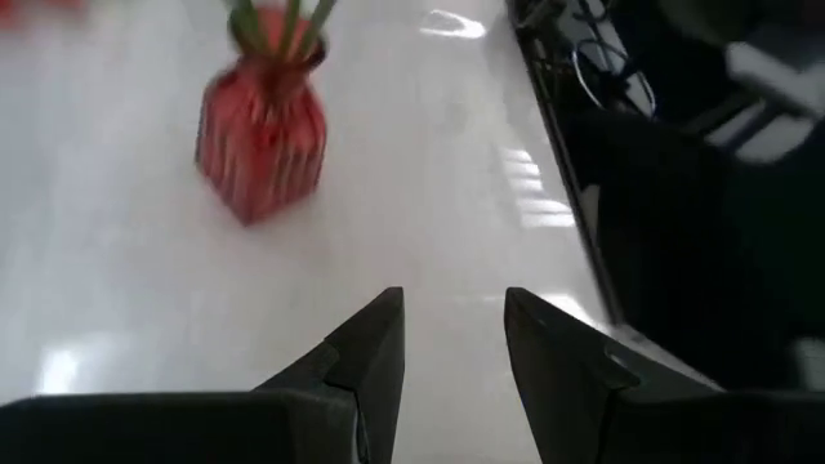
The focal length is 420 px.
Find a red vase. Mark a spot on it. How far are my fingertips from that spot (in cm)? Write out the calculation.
Where the fingertips would meet: at (455, 309), depth ~ 11.0 cm
Red vase: at (262, 135), depth ~ 18.4 cm
Forward = object depth - fingertip depth = 18.4 - 11.0 = 7.4 cm
Right of the fingertips ~ -7.8 cm
Down from the fingertips ~ -6.3 cm
Distance = sqrt(forward**2 + right**2 + down**2) = sqrt(7.4**2 + (-7.8)**2 + (-6.3)**2) = 12.5 cm
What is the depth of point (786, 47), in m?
1.487
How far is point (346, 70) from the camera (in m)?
0.313
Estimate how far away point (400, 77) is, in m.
0.333
